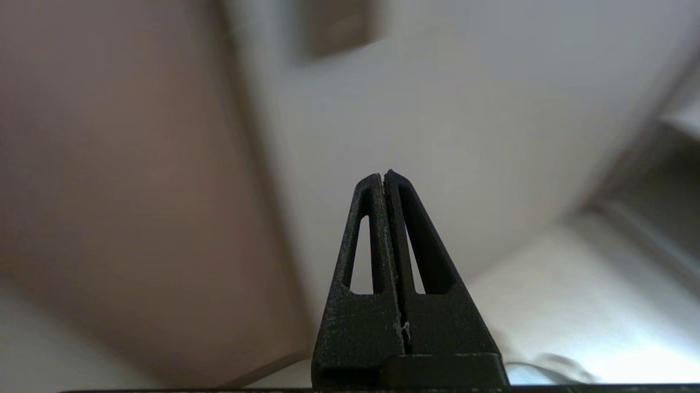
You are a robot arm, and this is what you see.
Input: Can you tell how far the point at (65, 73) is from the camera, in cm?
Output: Roughly 33.9 cm from the viewpoint.
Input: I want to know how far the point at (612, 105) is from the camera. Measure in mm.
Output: Roughly 672 mm.
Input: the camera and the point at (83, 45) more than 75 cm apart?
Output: No.
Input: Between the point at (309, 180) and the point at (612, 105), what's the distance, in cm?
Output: I'd say 62.0 cm.
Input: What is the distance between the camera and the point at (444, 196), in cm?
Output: Roughly 61.3 cm.
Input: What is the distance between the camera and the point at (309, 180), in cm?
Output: It's about 44.0 cm away.
